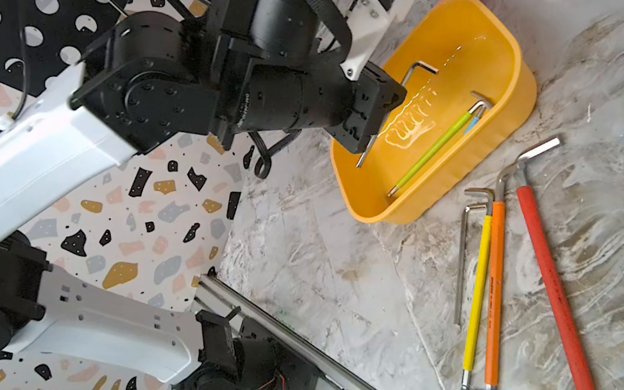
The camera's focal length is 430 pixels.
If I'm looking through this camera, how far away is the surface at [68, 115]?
275 millimetres
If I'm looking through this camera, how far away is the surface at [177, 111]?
286 millimetres
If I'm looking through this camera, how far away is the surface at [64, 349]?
440 millimetres
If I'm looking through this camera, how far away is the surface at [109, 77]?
264 millimetres
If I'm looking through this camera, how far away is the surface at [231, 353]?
584 millimetres
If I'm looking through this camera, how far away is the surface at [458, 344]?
427 millimetres
